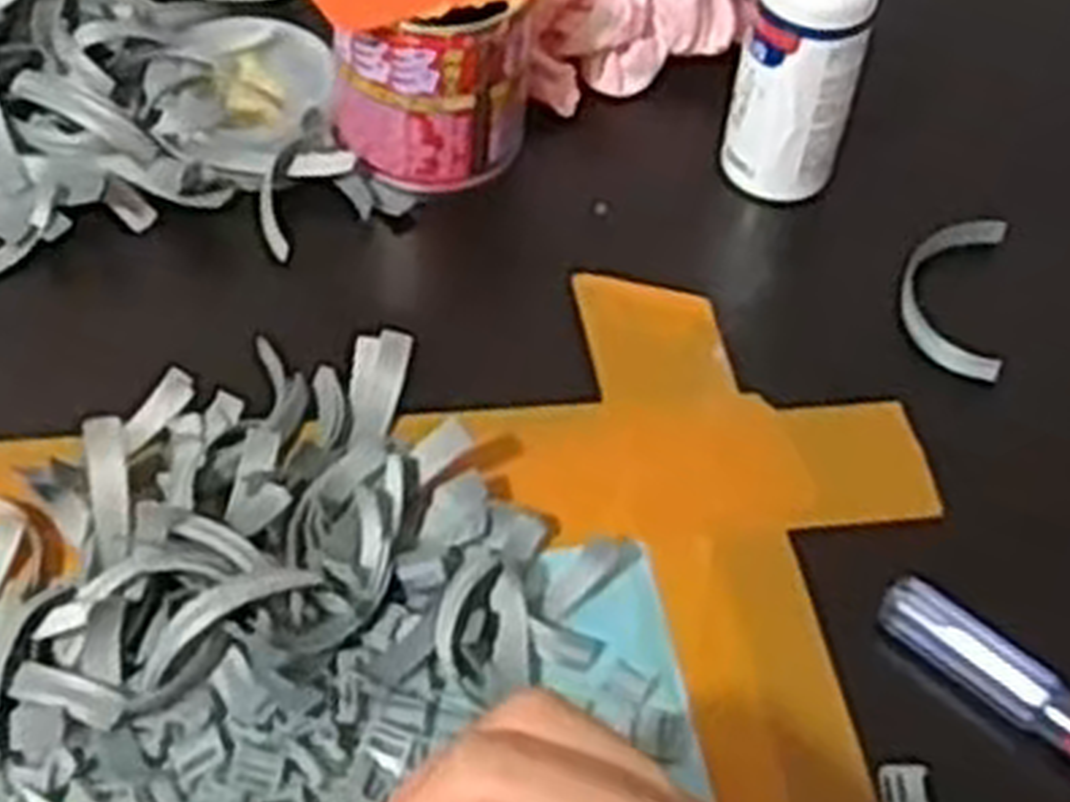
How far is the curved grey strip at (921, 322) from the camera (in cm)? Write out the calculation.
Opposite edges: (979, 218), (974, 384)
Real size ≈ 5.5 cm
Apparent size = √((979 - 974)² + (384 - 218)²) = 166 px
Focal length ≈ 1600 px
Distance = focal length · real size / apparent size = 1600 · 5.5 / 166 = 53.0 cm
